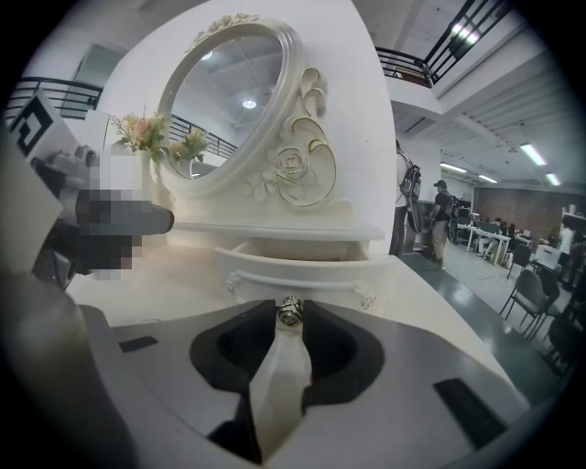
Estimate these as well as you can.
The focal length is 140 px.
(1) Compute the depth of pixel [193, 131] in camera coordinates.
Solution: 34.8 centimeters
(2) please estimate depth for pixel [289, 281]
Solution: 10.9 centimeters
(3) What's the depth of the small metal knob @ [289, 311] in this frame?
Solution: 10.4 centimeters
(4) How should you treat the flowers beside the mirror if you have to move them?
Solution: Gently, without crushing the petals
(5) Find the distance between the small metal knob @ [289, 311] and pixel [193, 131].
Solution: 59.0 centimeters
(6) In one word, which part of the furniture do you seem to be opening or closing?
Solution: Drawer
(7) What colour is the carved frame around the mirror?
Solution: Cream white with gold trim
